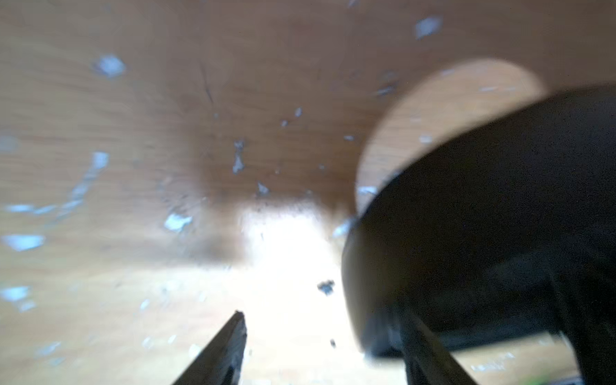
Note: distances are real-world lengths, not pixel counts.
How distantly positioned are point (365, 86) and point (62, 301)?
151 millimetres

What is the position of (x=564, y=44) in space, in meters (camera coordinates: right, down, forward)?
(0.111, -0.060, 0.096)

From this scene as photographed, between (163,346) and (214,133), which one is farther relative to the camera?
(163,346)

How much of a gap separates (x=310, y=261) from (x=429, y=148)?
7.8 cm

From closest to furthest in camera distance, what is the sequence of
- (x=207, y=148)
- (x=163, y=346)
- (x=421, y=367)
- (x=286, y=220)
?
(x=421, y=367), (x=207, y=148), (x=286, y=220), (x=163, y=346)

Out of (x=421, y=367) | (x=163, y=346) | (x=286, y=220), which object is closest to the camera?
(x=421, y=367)

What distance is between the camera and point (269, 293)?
0.13 meters

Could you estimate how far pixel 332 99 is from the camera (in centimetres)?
8.7

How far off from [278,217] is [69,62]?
3.19 inches

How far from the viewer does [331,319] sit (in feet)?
0.49

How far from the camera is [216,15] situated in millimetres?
68

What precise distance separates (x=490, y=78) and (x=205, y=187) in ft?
0.41

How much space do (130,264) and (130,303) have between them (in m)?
0.02

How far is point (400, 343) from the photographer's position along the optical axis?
2.86 inches

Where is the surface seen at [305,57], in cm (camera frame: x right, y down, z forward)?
(-0.1, -4.3, 7.8)

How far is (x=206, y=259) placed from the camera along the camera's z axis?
0.354ft

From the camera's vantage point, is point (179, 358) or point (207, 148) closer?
point (207, 148)

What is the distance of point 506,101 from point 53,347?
0.24 metres

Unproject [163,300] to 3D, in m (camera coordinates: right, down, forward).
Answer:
(-0.069, 0.048, 0.114)

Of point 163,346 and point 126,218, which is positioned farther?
point 163,346

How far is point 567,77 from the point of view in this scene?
0.10 meters

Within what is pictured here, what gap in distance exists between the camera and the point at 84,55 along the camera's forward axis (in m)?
0.07

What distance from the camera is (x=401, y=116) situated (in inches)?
3.77
